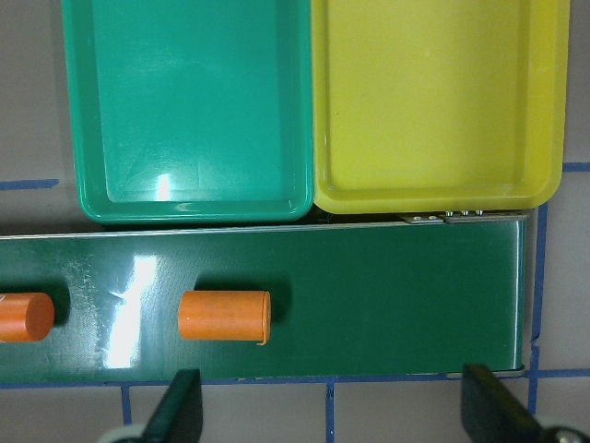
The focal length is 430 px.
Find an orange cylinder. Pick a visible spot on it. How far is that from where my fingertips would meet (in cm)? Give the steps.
Where the fingertips would meet: at (328, 376), depth ≈ 16.0 cm
Orange cylinder: at (209, 314), depth ≈ 40.1 cm
Forward = object depth − fingertip depth = 40.1 − 16.0 = 24.1 cm
Right of the fingertips ≈ -9.3 cm
Down from the fingertips ≈ 2.9 cm
Straight-line distance = √(forward² + right² + down²) = √(24.1² + (-9.3)² + 2.9²) = 26.0 cm
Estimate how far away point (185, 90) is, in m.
0.46
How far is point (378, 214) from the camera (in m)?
0.46
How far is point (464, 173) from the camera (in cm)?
46.8
